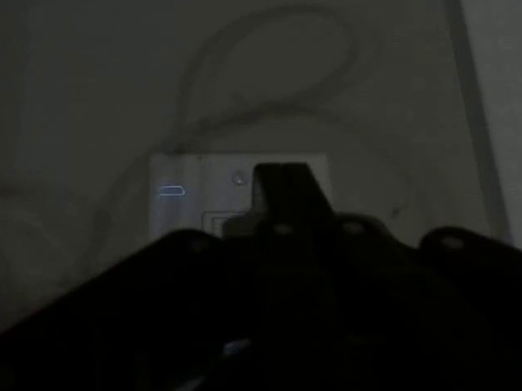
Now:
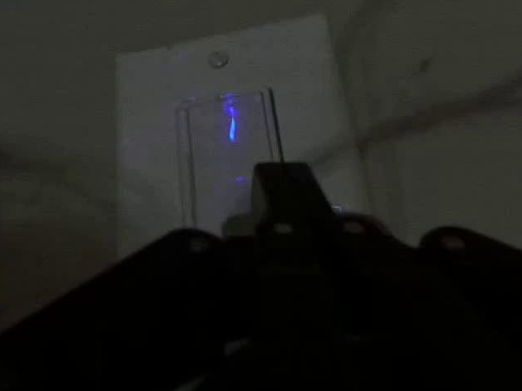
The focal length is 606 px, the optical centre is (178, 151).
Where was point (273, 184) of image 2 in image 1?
on the gripper
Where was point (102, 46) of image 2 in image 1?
[137, 140]
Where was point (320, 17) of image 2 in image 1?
[323, 157]
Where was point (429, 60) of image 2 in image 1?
[402, 212]
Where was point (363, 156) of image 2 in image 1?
hidden
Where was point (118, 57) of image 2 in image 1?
[152, 155]
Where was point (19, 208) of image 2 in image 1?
[57, 283]
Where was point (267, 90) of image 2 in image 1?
hidden
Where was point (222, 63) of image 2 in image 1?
[243, 183]
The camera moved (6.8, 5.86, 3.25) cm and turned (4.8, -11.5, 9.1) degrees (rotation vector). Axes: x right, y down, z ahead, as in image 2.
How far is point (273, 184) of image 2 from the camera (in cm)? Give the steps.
In image 1: it moves with the camera, so can't triangulate
Depth ≈ 15.3 cm
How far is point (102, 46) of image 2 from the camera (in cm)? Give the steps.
In image 1: (137, 140)
Lens distortion: small
Corrected for the turn = (137, 140) rotated by (-4.8, 11.5, -9.1) degrees = (262, 188)
Shift in x = 262 - 102 = 160 px
Pixels from centre = 262 - 178 = 84 px
Depth = (focal length × move right - pixels from centre × move ahead) / shift = (606 × 6.8 - 84 × 3.25) / 160 = (4120.8 - 273) / 160 = 3847.8 / 160 = 24.0 cm
